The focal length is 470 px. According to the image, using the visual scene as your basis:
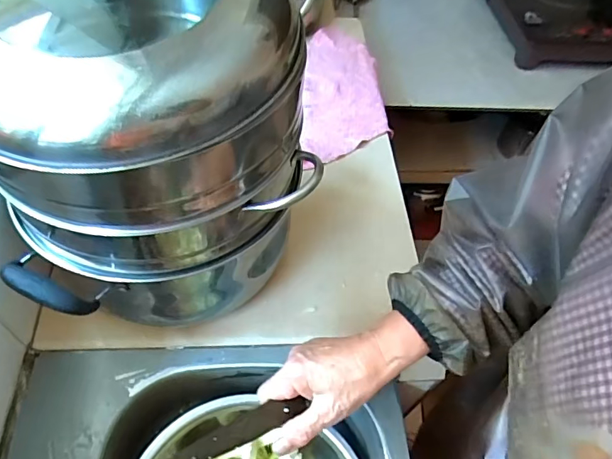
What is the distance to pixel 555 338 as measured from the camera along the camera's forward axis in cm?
31.3

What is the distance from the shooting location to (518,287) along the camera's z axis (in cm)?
39.9

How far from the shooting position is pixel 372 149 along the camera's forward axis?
728 millimetres

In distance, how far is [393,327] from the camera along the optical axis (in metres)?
0.418

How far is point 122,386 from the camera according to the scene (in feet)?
1.625

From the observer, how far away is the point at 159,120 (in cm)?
29.4

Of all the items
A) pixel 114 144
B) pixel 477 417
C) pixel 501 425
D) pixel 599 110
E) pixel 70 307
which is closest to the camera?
pixel 114 144

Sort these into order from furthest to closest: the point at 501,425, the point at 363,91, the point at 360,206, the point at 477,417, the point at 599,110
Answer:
the point at 363,91, the point at 360,206, the point at 477,417, the point at 501,425, the point at 599,110

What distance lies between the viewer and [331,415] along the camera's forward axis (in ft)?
1.307

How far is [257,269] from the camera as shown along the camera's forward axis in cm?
49.7

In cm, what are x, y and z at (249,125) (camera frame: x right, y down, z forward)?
(-4.1, -7.2, 33.0)

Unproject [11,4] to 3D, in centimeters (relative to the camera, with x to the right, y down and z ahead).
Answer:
(-24.1, -18.3, 37.9)

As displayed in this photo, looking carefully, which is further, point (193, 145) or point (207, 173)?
point (207, 173)

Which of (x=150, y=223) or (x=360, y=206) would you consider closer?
(x=150, y=223)

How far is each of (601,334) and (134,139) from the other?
305 millimetres

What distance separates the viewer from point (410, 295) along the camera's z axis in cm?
41.1

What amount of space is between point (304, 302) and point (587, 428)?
335 millimetres

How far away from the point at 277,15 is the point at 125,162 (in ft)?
0.542

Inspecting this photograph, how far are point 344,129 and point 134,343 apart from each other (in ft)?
1.448

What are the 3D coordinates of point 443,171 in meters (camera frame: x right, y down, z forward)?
(0.367, -0.153, 1.281)

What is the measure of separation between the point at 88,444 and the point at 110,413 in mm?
35

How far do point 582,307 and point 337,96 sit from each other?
57.6 cm

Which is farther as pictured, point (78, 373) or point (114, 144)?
point (78, 373)
